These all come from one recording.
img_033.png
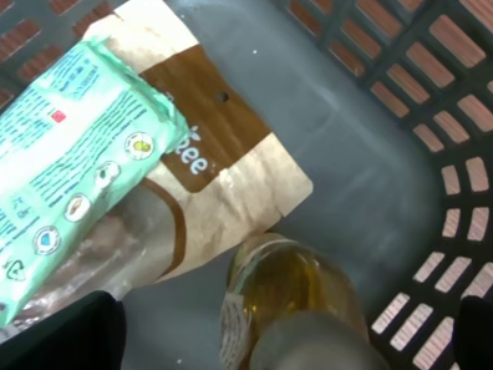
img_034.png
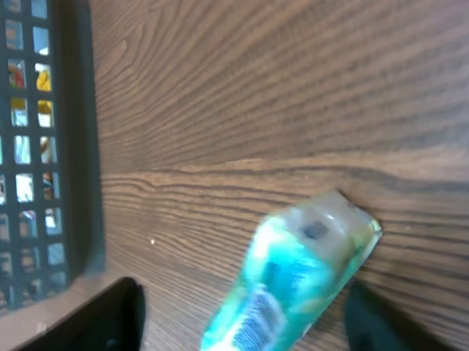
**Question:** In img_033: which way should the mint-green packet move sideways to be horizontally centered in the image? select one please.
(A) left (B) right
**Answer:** (B)

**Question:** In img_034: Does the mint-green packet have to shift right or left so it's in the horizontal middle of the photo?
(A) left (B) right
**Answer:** (A)

